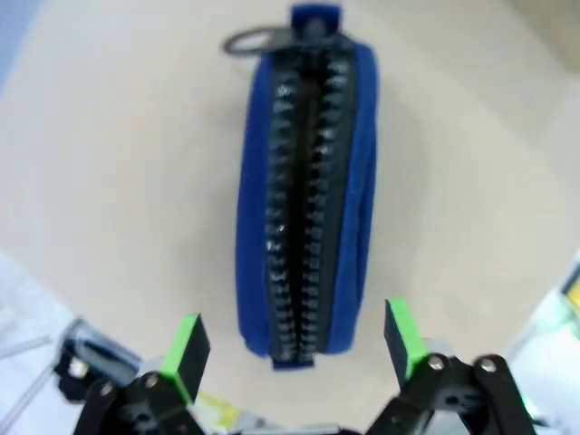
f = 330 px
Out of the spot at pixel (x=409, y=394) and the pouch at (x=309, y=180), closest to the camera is the spot at pixel (x=409, y=394).
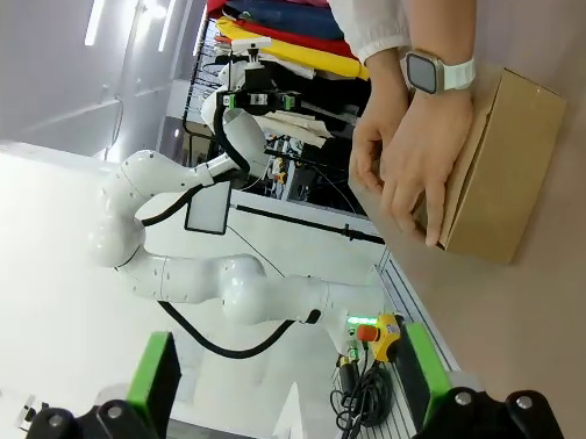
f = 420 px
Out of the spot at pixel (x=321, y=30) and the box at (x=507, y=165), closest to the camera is the box at (x=507, y=165).
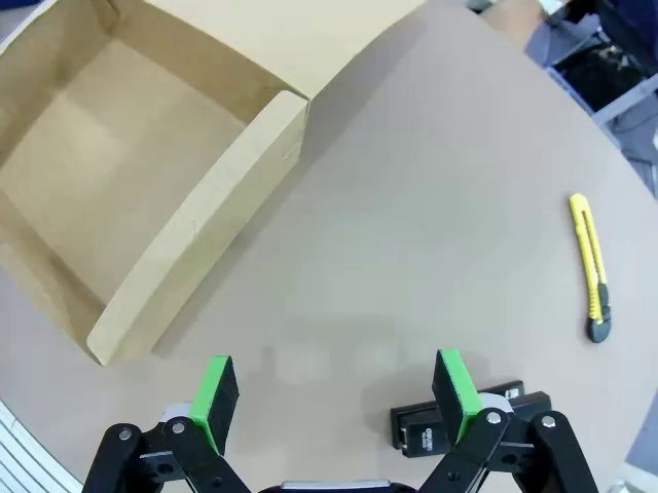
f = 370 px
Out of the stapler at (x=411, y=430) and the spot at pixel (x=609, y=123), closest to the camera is the stapler at (x=411, y=430).
